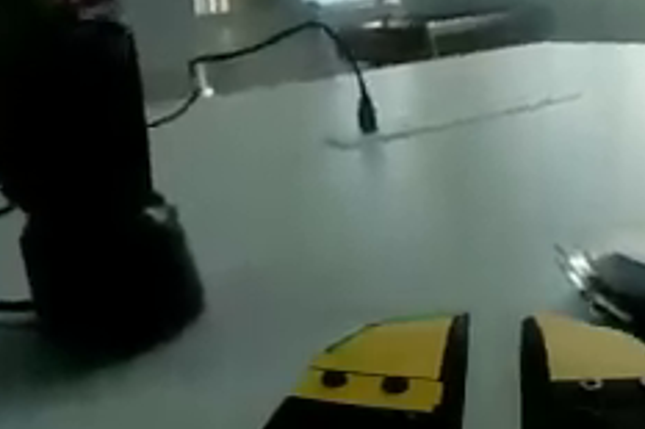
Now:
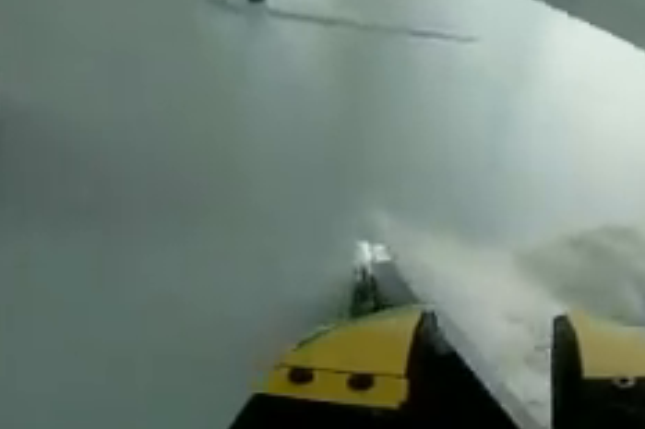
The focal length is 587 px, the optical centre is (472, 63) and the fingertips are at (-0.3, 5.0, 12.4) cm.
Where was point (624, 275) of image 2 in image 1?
out of view
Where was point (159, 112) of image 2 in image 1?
[336, 240]
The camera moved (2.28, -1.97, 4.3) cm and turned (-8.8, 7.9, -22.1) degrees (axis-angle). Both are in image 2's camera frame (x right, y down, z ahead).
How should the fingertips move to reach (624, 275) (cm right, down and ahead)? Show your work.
Match in image 1: out of view, so can't triangulate
Estimated depth ≈ 26.7 cm
Right of the camera ≈ 7.4 cm
Down from the camera ≈ 10.4 cm
From the fingertips = (right, down, depth) - fingertips = (7.4, 10.4, 26.7) - (-0.3, 5.0, 12.4) = (7.7, 5.4, 14.3) cm
Between the fingers? no
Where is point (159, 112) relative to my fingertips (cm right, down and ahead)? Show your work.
Match in image 1: (336, 240)
Lens distortion: too large to triangulate
Estimated depth ≈ 29.3 cm
Right of the camera ≈ -17.5 cm
Down from the camera ≈ 2.7 cm
From the fingertips = (right, down, depth) - fingertips = (-17.5, 2.7, 29.3) - (-0.3, 5.0, 12.4) = (-17.2, -2.3, 16.9) cm
Between the fingers? no
